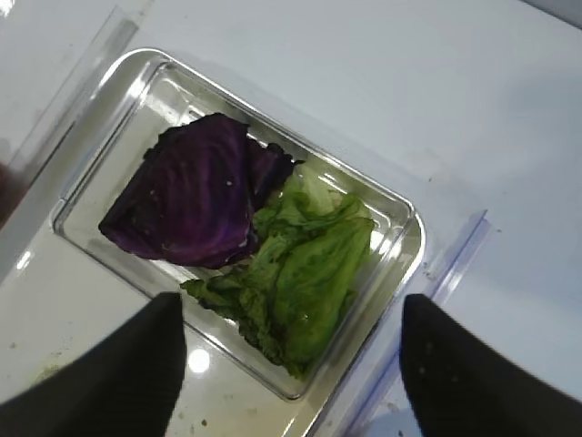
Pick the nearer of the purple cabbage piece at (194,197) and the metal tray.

Should be the purple cabbage piece.

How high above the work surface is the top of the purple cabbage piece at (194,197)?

It reaches 5 centimetres.

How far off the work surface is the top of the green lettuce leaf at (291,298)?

It reaches 4 centimetres.

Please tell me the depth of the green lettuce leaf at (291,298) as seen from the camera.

The green lettuce leaf at (291,298) sits about 27 centimetres away.

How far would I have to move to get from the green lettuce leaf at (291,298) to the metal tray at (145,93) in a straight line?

I get 19 centimetres.

